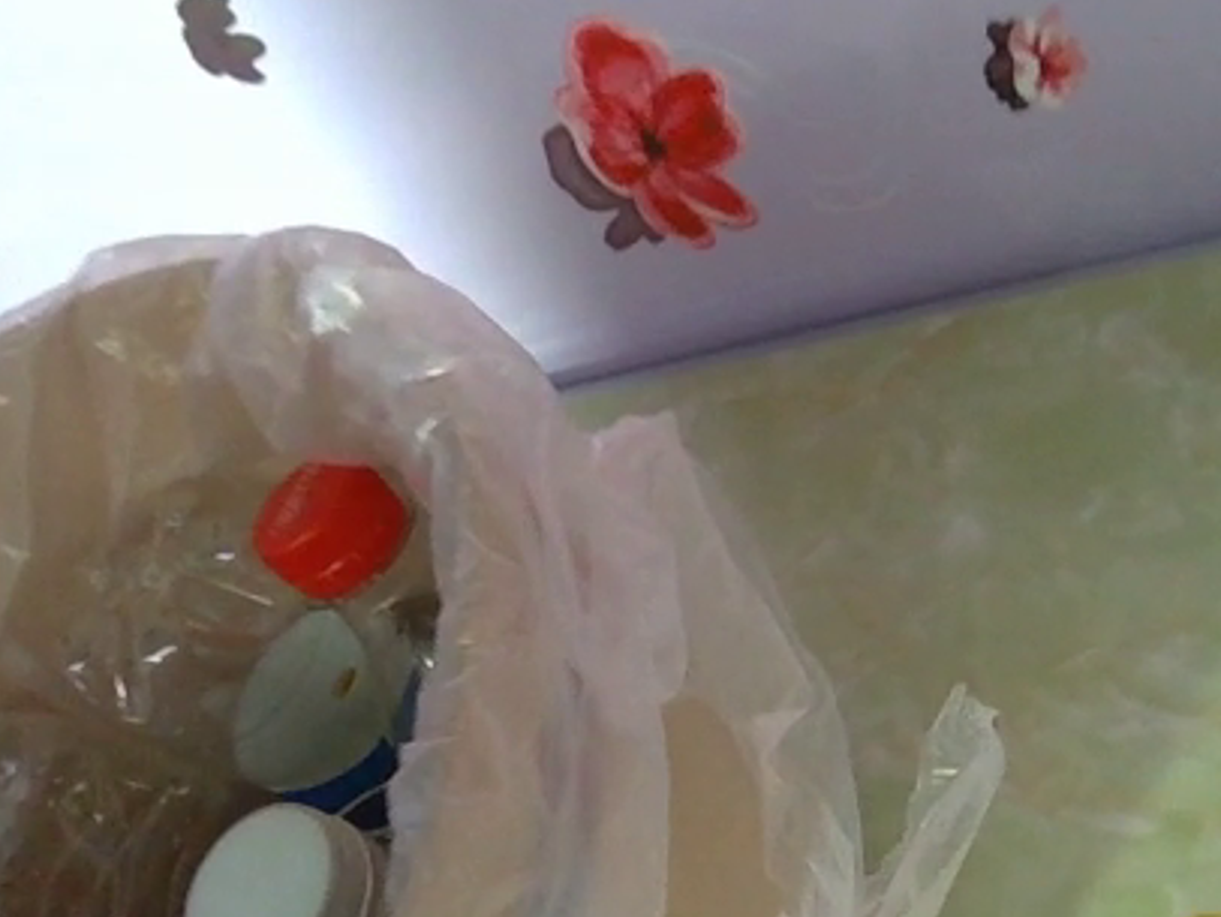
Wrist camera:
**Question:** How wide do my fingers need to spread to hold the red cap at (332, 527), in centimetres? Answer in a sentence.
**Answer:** From the image, the width of the red cap at (332, 527) is estimated at 2.9 centimetres.

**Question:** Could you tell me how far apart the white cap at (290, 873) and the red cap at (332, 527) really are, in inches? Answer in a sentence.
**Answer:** Measured point to point, the white cap at (290, 873) and the red cap at (332, 527) are 2.9 inches apart.

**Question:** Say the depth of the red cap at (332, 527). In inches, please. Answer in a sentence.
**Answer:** The red cap at (332, 527) appears at a camera distance of 9.6 inches.

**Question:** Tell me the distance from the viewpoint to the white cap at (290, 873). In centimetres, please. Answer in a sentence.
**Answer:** From where the picture was taken, the white cap at (290, 873) is about 24.7 centimetres away.

